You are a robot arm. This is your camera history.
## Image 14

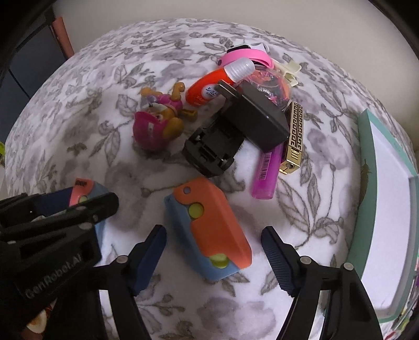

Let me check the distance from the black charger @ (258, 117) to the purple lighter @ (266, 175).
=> roughly 4.3 centimetres
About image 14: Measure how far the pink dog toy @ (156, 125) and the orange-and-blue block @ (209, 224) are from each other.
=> roughly 8.1 centimetres
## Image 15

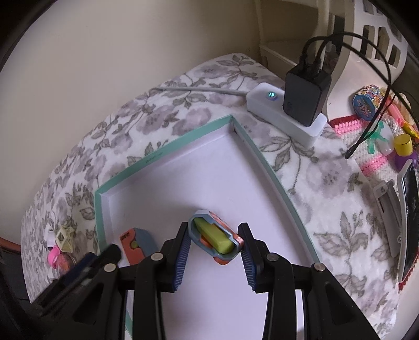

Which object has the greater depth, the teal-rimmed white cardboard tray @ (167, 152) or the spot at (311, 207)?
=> the teal-rimmed white cardboard tray @ (167, 152)
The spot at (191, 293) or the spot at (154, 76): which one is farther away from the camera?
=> the spot at (154, 76)
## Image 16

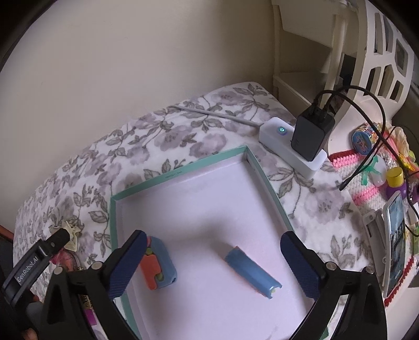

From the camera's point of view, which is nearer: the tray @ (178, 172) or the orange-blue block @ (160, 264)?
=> the orange-blue block
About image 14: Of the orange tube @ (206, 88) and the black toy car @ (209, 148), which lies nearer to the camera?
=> the black toy car
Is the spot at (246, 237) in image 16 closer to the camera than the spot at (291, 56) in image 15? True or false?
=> true
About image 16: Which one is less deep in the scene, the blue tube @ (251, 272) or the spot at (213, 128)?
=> the blue tube @ (251, 272)
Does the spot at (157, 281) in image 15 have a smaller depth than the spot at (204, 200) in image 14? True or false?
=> true
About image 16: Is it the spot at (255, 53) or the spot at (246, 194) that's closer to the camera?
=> the spot at (246, 194)
